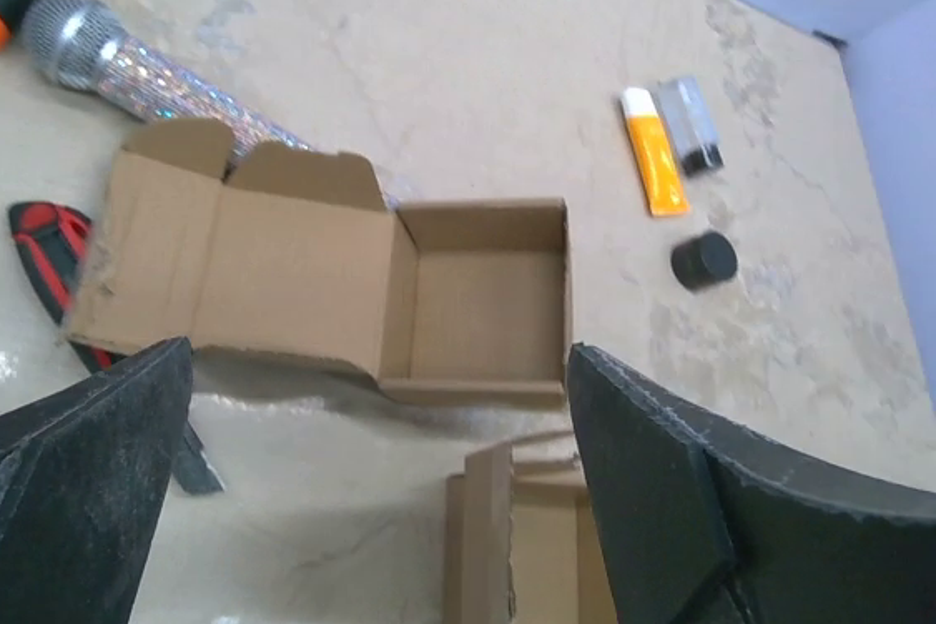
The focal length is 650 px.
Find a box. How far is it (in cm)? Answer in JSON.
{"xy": [283, 258], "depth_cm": 36.6}
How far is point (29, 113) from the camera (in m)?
0.36
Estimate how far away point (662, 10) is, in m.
0.68
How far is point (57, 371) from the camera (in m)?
0.33
